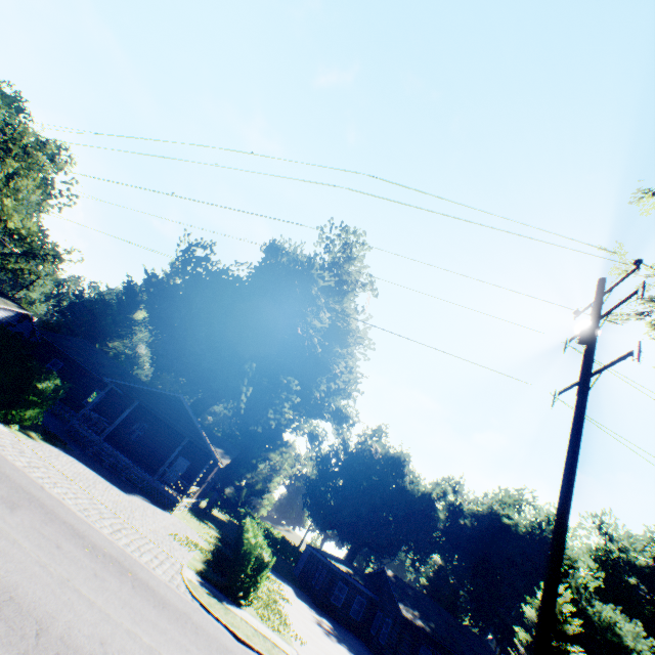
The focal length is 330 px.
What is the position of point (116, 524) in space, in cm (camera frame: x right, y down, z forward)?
(-857, 799, 1328)

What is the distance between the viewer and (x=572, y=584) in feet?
110

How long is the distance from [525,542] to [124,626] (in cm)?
4244

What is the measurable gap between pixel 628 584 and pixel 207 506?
6374cm

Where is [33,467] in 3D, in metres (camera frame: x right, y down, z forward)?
(-11.66, 5.54, 12.98)

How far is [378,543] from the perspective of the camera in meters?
51.1

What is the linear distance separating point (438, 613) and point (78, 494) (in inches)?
1240

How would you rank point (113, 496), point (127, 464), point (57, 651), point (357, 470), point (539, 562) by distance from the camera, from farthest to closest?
1. point (357, 470)
2. point (539, 562)
3. point (127, 464)
4. point (113, 496)
5. point (57, 651)

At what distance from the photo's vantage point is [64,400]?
95.6 feet

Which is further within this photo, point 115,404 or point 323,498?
point 323,498

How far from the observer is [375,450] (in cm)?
5678

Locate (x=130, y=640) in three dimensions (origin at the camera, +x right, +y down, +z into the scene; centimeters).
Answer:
(-436, 692, 725)

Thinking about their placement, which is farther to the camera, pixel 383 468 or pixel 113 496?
pixel 383 468

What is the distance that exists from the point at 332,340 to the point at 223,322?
14952 millimetres

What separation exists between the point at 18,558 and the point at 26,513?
107 inches

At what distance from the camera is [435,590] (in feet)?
201

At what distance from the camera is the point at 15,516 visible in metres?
8.81

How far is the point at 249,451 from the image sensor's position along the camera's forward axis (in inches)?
1443

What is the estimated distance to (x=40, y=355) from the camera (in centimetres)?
3031

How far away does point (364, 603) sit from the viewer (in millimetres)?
29859

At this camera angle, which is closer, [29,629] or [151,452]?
[29,629]

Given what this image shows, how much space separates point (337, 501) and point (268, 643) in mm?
42813

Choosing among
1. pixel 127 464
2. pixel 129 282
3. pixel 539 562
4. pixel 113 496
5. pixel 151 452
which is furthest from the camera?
pixel 129 282
